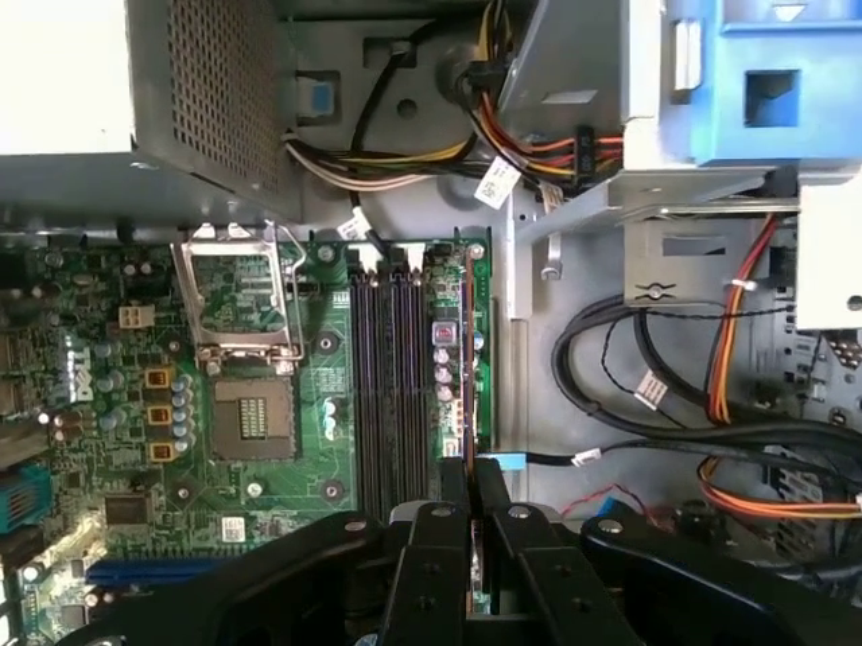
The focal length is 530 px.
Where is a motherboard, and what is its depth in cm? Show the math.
Location: (198, 447)
Edge pixels: (46, 445), (490, 434)
Size in pixels = sqrt((490 - 46)^2 + (445 - 434)^2) = 444 px
True size ≈ 22.2 cm
Depth = focal length * true size / size in pixels = 530 * 22.2 / 444 = 26.5 cm
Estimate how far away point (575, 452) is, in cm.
27.9
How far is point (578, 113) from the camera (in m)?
0.213
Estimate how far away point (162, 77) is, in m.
0.125
